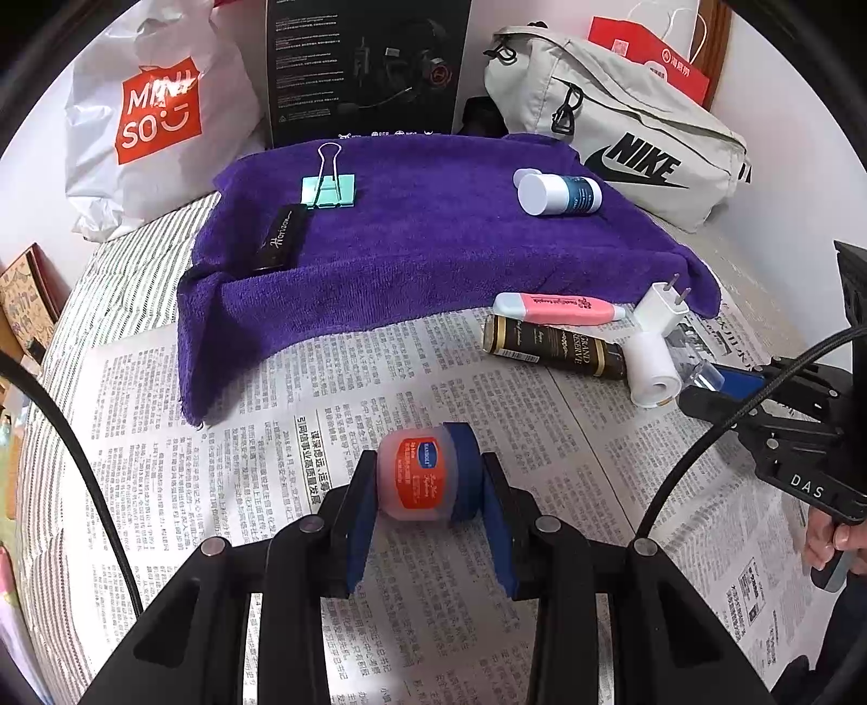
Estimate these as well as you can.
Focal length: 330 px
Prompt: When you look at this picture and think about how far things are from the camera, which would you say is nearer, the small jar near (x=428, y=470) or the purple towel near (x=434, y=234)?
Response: The small jar, I think.

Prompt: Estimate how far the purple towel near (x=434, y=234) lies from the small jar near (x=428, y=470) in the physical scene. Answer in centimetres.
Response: Estimated: 16.3 cm.

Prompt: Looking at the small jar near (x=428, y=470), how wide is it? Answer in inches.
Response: The small jar near (x=428, y=470): about 1.4 in.

